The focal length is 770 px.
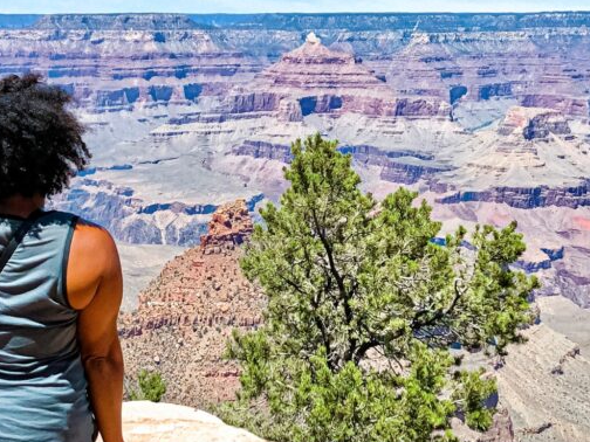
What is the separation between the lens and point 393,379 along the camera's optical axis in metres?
11.4

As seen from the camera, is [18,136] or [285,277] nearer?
[18,136]

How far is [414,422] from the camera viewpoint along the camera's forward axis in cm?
987

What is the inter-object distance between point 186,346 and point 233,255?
10646 millimetres

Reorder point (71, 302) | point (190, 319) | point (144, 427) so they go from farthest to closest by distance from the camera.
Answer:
1. point (190, 319)
2. point (144, 427)
3. point (71, 302)

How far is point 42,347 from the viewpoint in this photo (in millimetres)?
3021

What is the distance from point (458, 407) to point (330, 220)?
3.49 meters

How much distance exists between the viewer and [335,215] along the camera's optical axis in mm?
12316

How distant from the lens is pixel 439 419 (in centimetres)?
964

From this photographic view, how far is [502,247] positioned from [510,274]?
0.56m

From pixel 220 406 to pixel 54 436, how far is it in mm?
11612

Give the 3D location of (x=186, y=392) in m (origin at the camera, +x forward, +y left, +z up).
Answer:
(39.08, 5.45, -8.63)

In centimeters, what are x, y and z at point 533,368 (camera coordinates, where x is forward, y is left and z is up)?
(7150, -2189, -1362)

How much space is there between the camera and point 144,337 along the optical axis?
46.9 meters

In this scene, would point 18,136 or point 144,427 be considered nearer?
point 18,136

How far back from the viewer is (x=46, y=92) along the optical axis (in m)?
3.22

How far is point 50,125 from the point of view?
3131mm

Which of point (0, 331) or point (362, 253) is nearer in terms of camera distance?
point (0, 331)

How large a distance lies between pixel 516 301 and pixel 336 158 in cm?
351

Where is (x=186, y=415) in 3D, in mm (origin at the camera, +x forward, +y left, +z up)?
(4660, 649, -1169)

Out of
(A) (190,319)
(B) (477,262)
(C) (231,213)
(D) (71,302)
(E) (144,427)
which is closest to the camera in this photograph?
(D) (71,302)

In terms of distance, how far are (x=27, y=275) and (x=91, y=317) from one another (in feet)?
1.05

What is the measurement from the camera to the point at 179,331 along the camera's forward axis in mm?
47482
